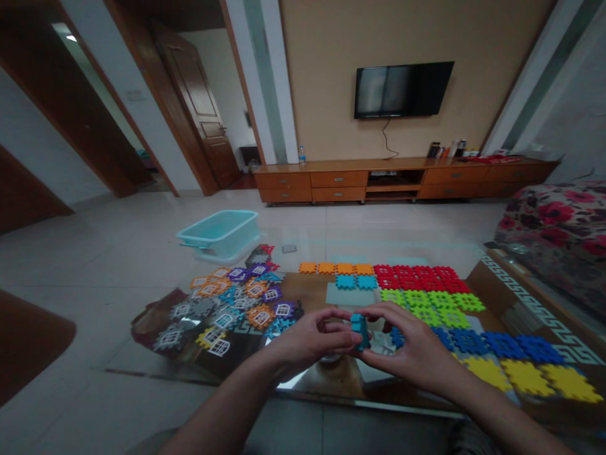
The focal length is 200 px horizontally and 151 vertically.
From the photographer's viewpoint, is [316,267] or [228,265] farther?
[228,265]

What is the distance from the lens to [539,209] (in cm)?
81.3

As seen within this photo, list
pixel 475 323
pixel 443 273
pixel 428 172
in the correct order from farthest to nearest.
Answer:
pixel 428 172
pixel 475 323
pixel 443 273

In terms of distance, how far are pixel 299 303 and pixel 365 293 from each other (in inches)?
16.70

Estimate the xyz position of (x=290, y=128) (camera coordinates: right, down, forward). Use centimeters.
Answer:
(-11.3, -119.0, 179.3)

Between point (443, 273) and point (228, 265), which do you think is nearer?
point (443, 273)

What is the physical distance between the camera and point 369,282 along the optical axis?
52.7cm

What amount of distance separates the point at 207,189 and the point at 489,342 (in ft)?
9.76

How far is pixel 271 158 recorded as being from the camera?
6.696 feet

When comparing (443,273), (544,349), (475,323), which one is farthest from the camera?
(475,323)

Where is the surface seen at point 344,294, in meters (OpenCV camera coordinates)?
(0.111, 0.236, 0.512)

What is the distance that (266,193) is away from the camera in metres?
1.98

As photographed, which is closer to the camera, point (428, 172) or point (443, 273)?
point (443, 273)

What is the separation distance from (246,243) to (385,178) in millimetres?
1730

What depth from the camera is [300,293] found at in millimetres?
851

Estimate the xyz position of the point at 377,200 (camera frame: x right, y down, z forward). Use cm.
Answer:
(74.9, -35.2, 189.5)

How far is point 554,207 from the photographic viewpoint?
0.76 meters

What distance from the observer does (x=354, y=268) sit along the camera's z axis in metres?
0.58

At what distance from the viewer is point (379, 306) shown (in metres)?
0.29

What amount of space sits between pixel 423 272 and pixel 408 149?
75.29 inches

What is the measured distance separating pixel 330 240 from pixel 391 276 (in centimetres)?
140.1

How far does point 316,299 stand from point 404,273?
1.289ft

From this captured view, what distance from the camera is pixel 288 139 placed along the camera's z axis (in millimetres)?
1862
